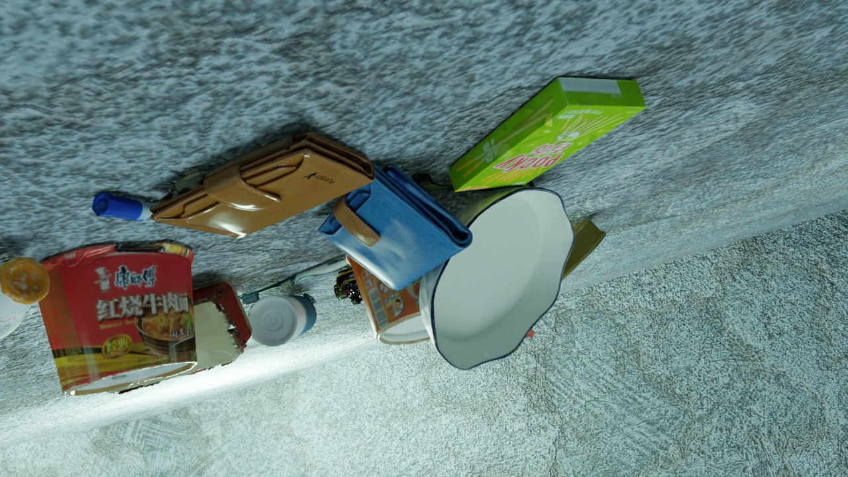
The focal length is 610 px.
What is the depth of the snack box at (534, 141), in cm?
50.6
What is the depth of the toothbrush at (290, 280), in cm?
80.6
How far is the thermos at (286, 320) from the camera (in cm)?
85.3
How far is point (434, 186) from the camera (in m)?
0.597
